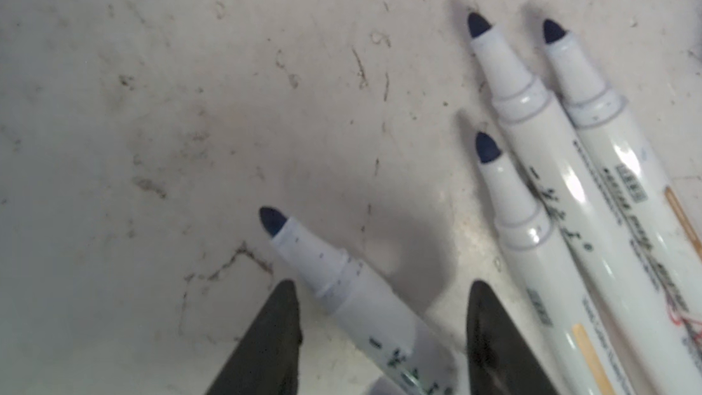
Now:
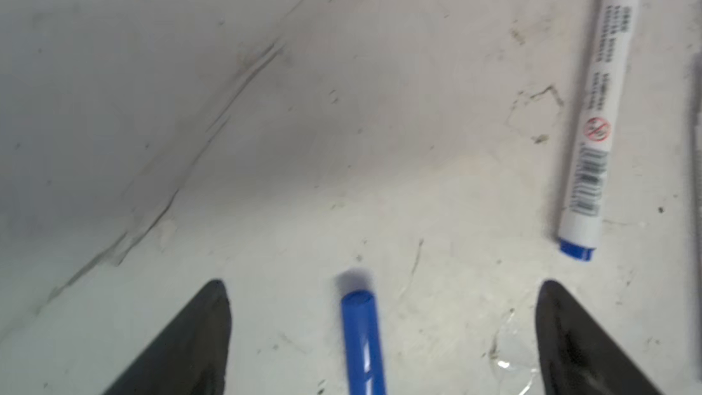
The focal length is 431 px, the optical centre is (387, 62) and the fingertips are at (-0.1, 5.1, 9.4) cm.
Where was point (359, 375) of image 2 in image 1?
out of view
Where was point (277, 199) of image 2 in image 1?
out of view
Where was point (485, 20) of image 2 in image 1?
[80, 181]
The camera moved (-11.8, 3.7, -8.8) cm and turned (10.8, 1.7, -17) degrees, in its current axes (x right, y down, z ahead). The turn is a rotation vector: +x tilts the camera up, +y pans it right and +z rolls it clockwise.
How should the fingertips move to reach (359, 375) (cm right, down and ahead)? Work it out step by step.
In image 1: out of view, so can't triangulate
Depth ~ 15.2 cm
Right of the camera ~ -1.0 cm
Down from the camera ~ 10.3 cm
From the fingertips = (right, down, depth) - fingertips = (-1.0, 10.3, 15.2) - (-0.1, 5.1, 9.4) = (-0.9, 5.2, 5.8) cm
Between the fingers? no
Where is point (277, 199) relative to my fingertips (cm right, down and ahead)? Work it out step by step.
In image 1: out of view, so can't triangulate
Depth ~ 16.4 cm
Right of the camera ~ -4.2 cm
Down from the camera ~ 4.9 cm
From the fingertips = (right, down, depth) - fingertips = (-4.2, 4.9, 16.4) - (-0.1, 5.1, 9.4) = (-4.1, -0.2, 7.0) cm
Between the fingers? no
